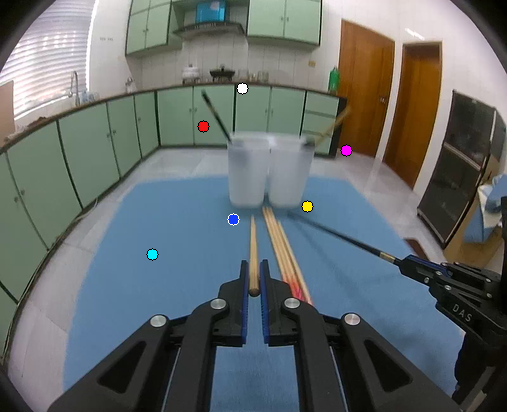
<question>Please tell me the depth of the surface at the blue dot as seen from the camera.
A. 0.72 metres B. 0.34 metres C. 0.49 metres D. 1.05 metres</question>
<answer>B. 0.34 metres</answer>
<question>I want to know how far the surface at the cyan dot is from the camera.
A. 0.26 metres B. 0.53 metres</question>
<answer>A. 0.26 metres</answer>
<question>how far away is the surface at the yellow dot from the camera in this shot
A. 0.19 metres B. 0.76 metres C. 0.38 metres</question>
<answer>C. 0.38 metres</answer>
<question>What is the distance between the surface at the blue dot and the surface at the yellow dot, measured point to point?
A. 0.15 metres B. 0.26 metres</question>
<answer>A. 0.15 metres</answer>
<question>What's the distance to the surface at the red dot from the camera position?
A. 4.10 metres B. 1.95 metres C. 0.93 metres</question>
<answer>B. 1.95 metres</answer>
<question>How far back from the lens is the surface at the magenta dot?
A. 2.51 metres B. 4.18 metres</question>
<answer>A. 2.51 metres</answer>
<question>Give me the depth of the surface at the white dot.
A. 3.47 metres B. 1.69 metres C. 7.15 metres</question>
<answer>B. 1.69 metres</answer>
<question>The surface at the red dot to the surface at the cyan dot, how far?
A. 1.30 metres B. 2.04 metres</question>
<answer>B. 2.04 metres</answer>
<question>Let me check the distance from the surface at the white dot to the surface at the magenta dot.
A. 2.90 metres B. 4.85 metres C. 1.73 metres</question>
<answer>C. 1.73 metres</answer>
